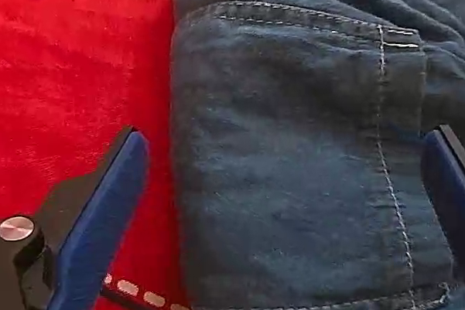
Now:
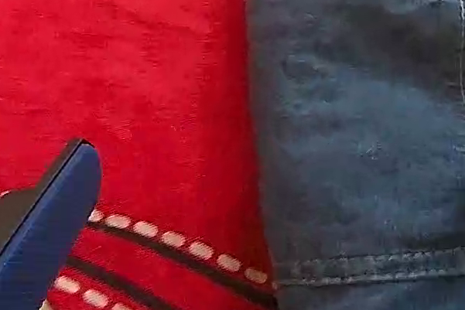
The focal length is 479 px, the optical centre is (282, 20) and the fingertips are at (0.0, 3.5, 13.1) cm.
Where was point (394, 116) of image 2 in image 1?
[310, 171]
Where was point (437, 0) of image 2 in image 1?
[357, 52]
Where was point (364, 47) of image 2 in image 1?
[281, 102]
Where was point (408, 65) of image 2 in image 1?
[326, 120]
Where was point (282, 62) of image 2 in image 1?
[200, 117]
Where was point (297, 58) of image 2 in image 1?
[215, 112]
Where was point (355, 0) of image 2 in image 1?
[274, 54]
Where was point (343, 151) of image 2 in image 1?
[259, 206]
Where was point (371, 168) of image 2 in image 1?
[286, 225]
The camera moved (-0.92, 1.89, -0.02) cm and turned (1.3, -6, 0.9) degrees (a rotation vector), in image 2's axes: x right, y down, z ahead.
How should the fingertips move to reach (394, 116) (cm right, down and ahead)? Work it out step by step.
In image 1: (310, 171)
Lens distortion: small
With the camera's turn undone = (310, 171) rotated by (-1.3, 6, -0.9) degrees = (364, 184)
Parallax in y = 184 - 116 = 68 px
Pixels from centre = 184 - 20 = 164 px
Depth = (focal length * move down - pixels from centre * move ahead) / parallax = (479 * 1.89 - 164 * (-0.02)) / 68 = (905.31 - (-3.28)) / 68 = 908.59 / 68 = 13.4 cm
Right of the camera = (x - centre x) * depth / focal length = (394 - 282) * 13.4 / 479 = 3.1 cm
Down from the camera = (y - centre y) * depth / focal length = (116 - 20) * 13.4 / 479 = 2.7 cm
From the fingertips = (right, down, depth) - fingertips = (3.1, 2.7, 13.4) - (0.0, 3.5, 13.1) = (3.1, -0.8, 0.3) cm
Between the fingers? maybe
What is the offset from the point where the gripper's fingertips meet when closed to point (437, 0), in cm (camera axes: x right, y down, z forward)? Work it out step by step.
In image 1: (357, 52)
Lens distortion: small
With the camera's turn undone = (357, 52) rotated by (-1.3, 6, -0.9) degrees = (410, 62)
Parallax in y = 62 - 0 = 62 px
Pixels from centre = 62 - 20 = 42 px
Depth = (focal length * move down - pixels from centre * move ahead) / parallax = (479 * 1.89 - 42 * (-0.02)) / 62 = (905.31 - (-0.84)) / 62 = 906.15 / 62 = 14.6 cm
Right of the camera: about 4.9 cm
Down from the camera: about -0.6 cm
From the fingertips = (right, down, depth) - fingertips = (4.9, -0.6, 14.6) - (0.0, 3.5, 13.1) = (4.9, -4.1, 1.5) cm
Between the fingers? no
